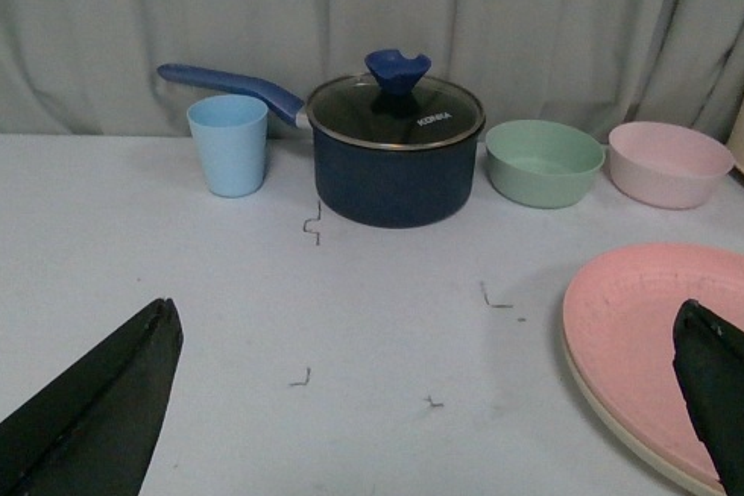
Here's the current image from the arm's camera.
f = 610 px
Q: The pink plate at (624, 298) sits on which side of the fingers, left or right?
A: Right
Q: How far in the gripper's pointing direction does the pink plate at (624, 298) lie beyond the fingertips?
A: About 278 millimeters
